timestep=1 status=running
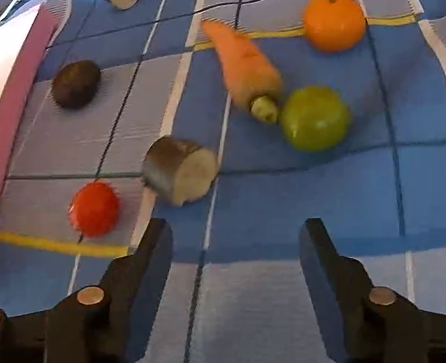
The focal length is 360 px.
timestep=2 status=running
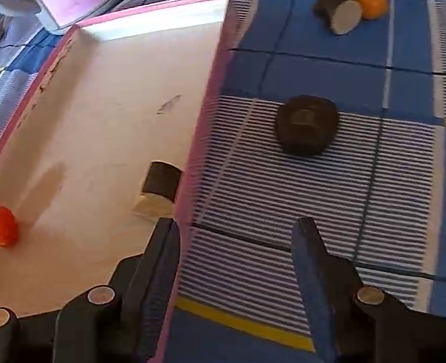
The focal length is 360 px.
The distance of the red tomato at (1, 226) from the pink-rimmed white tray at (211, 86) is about 186 millimeters.
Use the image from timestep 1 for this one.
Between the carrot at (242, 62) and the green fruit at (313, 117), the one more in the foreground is the green fruit.
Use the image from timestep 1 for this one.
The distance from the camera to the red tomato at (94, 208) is 181 millimeters.
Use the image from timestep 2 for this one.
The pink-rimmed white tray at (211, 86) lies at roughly 237 millimeters from the camera.
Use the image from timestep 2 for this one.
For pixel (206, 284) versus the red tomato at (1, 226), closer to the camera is pixel (206, 284).
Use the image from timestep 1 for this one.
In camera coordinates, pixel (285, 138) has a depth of 186 millimeters.
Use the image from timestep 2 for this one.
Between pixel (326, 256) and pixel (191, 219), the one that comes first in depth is pixel (326, 256).
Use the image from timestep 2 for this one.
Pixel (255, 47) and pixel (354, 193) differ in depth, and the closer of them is pixel (354, 193).
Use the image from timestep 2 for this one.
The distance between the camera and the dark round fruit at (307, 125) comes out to 207 millimeters.
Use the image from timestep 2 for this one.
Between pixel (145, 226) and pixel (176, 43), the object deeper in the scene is pixel (176, 43).
